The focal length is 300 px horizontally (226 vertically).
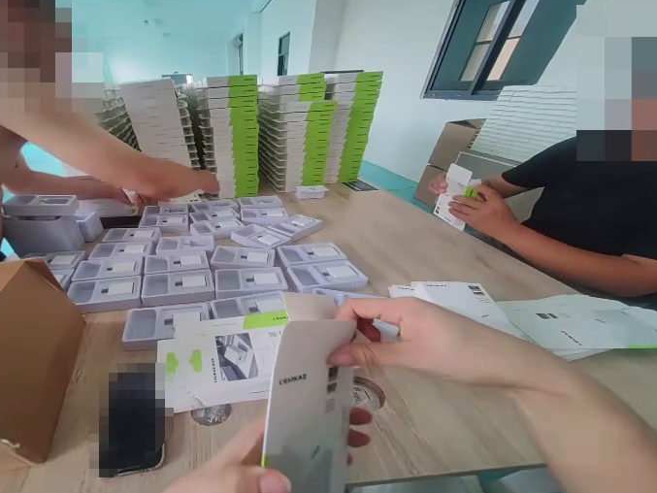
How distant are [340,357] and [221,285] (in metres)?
0.374

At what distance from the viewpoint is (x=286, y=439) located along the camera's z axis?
201 mm

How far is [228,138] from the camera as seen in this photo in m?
0.900

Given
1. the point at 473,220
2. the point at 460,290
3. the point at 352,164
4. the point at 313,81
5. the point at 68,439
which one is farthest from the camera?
the point at 352,164

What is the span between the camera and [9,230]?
48.4 centimetres

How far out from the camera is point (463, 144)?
8.274ft

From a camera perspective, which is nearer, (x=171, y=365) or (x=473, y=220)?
(x=171, y=365)

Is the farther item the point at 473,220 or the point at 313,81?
the point at 313,81

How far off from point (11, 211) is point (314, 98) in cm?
96.8

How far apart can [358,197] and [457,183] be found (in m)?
0.353

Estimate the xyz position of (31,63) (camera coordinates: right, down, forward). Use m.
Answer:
(-0.514, -0.444, 0.399)

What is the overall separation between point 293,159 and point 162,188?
24.59 inches

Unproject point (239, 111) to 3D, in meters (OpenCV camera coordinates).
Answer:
(-0.258, -0.535, 0.858)

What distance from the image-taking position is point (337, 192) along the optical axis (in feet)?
3.885

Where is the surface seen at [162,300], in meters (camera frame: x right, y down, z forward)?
(-0.299, 0.133, 0.494)

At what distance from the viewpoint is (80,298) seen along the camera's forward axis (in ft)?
1.503

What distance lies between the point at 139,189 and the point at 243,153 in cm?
52.2

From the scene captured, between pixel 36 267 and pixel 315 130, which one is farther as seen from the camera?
pixel 315 130

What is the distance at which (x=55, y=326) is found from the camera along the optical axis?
0.320 m

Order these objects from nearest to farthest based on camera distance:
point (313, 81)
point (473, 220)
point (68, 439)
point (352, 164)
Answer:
point (68, 439)
point (473, 220)
point (313, 81)
point (352, 164)

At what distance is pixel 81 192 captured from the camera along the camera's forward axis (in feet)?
2.234

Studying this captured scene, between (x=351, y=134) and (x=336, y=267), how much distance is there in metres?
0.778

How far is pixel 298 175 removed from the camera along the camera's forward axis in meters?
1.108
